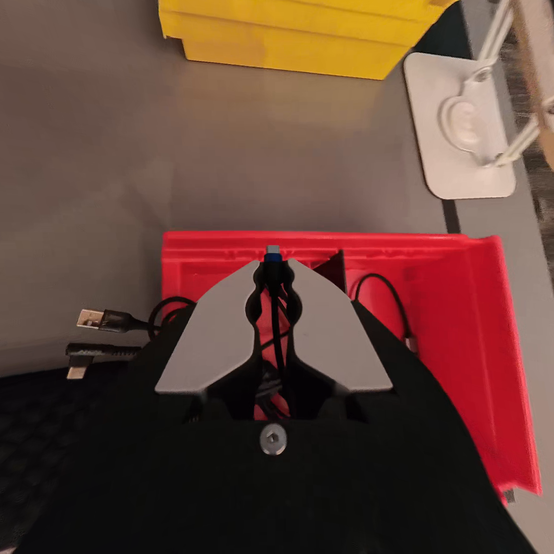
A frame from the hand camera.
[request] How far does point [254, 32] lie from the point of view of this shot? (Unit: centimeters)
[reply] 25 cm
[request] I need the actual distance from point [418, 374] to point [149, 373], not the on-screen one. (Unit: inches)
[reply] 3 in
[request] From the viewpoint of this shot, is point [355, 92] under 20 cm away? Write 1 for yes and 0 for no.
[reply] 0
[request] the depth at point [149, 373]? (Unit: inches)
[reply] 3 in
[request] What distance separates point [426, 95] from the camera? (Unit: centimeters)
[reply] 34 cm
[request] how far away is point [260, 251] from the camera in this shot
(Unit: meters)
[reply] 0.19 m
